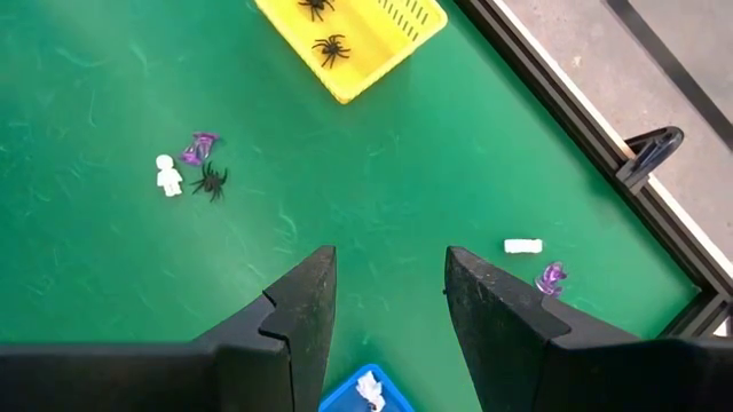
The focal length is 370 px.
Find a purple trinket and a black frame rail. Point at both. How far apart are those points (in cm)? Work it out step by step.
Purple trinket: pixel (197, 152), depth ≈ 32.5 cm
Black frame rail: pixel (695, 322), depth ≈ 33.0 cm
Difference across the image ≈ 46.8 cm
Depth difference = 33.0 − 32.5 = 0.5 cm
Total distance = √(difference across the image² + depth difference²) = √(46.8² + 0.5²) = 46.8 cm
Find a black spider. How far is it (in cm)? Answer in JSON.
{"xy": [332, 46], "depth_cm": 34.3}
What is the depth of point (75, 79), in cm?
32.4
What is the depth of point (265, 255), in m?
0.320
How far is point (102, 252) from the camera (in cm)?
30.9
